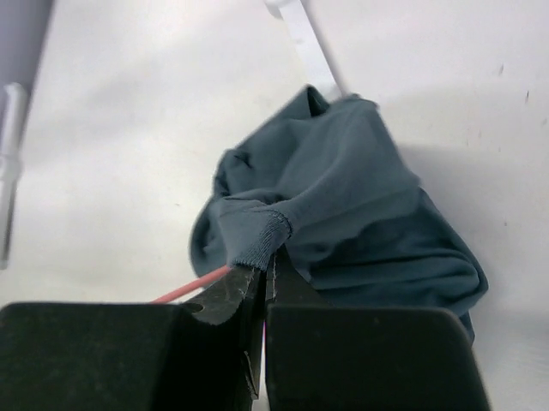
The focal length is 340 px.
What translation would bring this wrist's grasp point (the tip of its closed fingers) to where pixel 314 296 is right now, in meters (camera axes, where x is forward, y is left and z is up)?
(-0.066, -0.014, -0.004)

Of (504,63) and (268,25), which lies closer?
(504,63)

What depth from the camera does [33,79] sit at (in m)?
0.726

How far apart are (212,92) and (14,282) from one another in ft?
1.640

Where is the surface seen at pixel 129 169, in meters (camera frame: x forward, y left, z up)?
(0.522, 0.237, 0.052)

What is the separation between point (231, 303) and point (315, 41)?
0.392m

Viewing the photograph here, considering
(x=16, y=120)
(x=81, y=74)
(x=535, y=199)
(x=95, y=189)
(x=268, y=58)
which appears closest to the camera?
(x=535, y=199)

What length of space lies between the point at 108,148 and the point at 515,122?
22.07 inches

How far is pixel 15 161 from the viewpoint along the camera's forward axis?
0.647m

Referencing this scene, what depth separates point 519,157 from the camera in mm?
310

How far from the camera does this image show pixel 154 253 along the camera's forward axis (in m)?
0.471

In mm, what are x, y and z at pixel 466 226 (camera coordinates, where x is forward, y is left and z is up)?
(318, -175, -22)

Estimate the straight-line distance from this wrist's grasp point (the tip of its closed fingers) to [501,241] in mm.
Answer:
258

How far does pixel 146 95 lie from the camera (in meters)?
0.536

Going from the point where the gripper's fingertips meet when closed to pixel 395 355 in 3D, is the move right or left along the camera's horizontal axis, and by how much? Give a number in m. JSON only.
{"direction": "right", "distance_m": 0.016}

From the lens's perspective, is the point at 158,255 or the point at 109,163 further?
the point at 109,163

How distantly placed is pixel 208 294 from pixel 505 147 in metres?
0.335

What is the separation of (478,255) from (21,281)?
27.79 inches

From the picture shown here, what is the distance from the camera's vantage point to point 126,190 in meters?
0.517

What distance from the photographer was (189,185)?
0.467m

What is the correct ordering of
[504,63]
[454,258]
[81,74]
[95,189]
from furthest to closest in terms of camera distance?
[81,74], [95,189], [504,63], [454,258]

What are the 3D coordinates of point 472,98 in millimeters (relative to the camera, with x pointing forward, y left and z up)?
(335, -191, 106)

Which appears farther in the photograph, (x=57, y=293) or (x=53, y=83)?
(x=53, y=83)

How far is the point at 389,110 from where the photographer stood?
36.8cm

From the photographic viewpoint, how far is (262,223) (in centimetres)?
12.0

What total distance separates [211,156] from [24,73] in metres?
0.566

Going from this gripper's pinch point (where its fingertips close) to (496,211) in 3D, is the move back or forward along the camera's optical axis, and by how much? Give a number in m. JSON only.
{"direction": "forward", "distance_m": 0.161}
